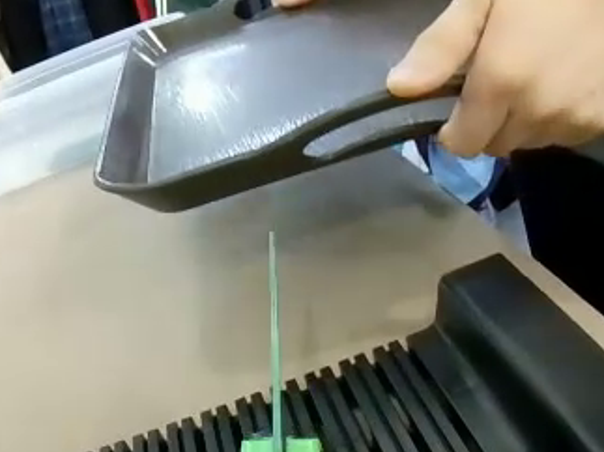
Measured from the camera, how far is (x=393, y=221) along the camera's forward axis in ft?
1.374

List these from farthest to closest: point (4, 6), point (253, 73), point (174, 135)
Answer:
point (4, 6) → point (253, 73) → point (174, 135)

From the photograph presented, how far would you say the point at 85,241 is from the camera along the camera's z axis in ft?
1.750

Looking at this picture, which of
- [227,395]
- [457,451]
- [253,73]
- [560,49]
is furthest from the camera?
[253,73]

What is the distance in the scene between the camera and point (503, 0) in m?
0.259

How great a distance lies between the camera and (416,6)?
503mm

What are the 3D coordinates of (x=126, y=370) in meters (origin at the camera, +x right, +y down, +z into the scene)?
(-0.095, 0.078, 0.352)

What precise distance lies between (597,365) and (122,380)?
0.239 meters

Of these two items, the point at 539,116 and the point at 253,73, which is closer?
the point at 539,116

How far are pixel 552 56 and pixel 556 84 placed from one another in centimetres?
1.2

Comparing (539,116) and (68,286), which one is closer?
(539,116)

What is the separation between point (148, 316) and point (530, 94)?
253 mm

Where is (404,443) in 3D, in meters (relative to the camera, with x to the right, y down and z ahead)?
(0.038, 0.079, 0.238)

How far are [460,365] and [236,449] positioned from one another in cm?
9.6

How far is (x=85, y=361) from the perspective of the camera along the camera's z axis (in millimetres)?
371

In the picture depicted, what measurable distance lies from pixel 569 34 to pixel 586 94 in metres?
0.026

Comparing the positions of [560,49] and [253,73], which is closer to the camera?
[560,49]

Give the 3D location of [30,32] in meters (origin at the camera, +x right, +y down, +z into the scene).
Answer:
(-0.773, -0.573, 1.797)

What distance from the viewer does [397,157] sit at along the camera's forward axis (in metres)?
0.502

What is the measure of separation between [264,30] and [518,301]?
15.53 inches

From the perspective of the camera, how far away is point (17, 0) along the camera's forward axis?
5.720ft

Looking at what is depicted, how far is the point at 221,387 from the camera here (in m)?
0.317

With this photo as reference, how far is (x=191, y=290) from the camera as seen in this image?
41.0cm
